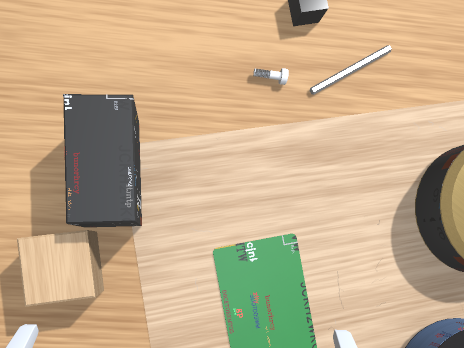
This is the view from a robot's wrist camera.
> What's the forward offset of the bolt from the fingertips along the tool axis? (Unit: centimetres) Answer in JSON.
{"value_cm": 18.2}
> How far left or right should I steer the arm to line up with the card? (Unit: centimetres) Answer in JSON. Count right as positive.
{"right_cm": 4.0}
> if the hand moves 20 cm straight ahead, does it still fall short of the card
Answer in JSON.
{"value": false}
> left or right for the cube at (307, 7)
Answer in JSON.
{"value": "right"}
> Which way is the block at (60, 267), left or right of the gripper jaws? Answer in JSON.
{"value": "left"}
